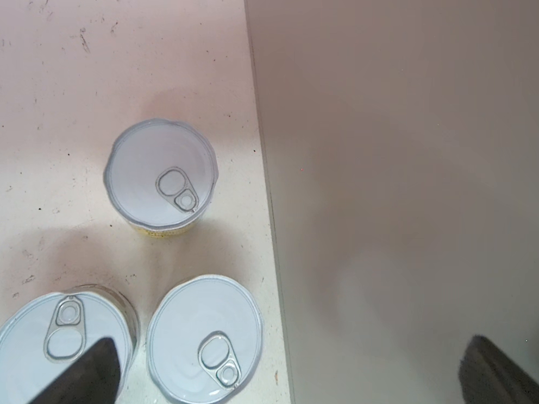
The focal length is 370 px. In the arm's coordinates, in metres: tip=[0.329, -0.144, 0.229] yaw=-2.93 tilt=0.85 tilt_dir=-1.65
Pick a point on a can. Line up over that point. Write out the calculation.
Can: pixel (160, 172)
Spot straight below the gripper: (208, 320)
Error right in the picture ~ -0.039 m
Error up in the picture ~ 0.089 m
Picture right, in the arm's axes = (cos(yaw), sin(yaw)) = (cos(-2.93), sin(-2.93)) = (-0.978, -0.210)
Picture up, in the arm's axes = (-sin(yaw), cos(yaw)) = (0.210, -0.978)
Move = error right * picture right + error up * picture up = -0.039 * (-0.978, -0.210) + 0.089 * (0.210, -0.978) = (0.057, -0.079) m
New position = tip + move = (0.329, -0.144) + (0.057, -0.079) = (0.386, -0.223) m
Length of the move = sqrt(0.057**2 + (-0.079)**2) = 0.097 m
Already lined up (within 0.02 m)? 0.097 >= 0.02, so no
